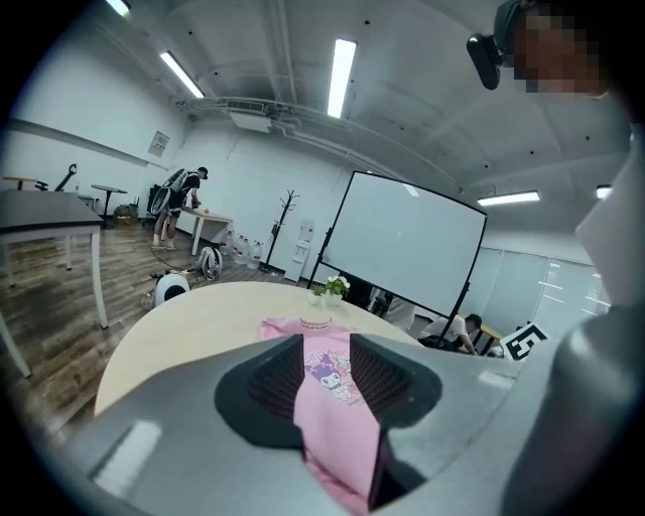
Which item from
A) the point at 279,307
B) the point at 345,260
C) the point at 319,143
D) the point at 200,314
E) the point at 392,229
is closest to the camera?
the point at 200,314

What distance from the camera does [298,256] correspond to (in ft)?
9.849

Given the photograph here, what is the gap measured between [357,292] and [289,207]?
222.6 cm

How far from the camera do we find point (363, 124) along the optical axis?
2.508m

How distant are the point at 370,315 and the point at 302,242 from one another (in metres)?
2.411

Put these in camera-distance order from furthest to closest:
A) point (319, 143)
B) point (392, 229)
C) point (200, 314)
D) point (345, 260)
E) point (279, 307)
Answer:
point (319, 143)
point (345, 260)
point (392, 229)
point (279, 307)
point (200, 314)

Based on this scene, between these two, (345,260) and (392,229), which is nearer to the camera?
(392,229)

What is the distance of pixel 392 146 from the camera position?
269.8 cm

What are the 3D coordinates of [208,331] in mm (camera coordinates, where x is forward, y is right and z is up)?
(284, -270, -165)

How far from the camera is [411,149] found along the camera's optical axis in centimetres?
270.4

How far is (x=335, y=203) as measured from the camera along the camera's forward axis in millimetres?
3051

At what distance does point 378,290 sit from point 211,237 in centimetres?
357.9

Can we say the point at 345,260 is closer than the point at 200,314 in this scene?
No

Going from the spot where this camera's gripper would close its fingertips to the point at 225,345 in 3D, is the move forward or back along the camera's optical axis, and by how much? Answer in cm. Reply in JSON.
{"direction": "forward", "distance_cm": 16.3}

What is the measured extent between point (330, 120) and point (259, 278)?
330.1 cm

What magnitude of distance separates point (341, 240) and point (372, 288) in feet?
2.637

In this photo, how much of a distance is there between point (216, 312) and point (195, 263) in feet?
7.783

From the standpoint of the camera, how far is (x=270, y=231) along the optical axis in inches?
119.08

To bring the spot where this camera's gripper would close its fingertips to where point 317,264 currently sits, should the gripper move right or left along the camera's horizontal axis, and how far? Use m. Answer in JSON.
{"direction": "left", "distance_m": 0.067}

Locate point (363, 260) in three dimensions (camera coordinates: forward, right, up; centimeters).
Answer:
(121.7, 31.5, -0.4)

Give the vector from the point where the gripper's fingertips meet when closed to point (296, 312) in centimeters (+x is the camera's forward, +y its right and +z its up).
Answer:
(43.6, -11.1, -14.4)

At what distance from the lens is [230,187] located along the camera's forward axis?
2879mm

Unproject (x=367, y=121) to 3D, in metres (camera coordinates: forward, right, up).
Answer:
(2.387, 0.864, 2.808)

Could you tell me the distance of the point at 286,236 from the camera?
10.024ft

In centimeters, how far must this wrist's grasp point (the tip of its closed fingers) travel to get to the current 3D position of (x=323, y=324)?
40.5

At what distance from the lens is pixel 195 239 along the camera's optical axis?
2.160 metres

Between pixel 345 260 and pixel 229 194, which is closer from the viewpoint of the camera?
pixel 345 260
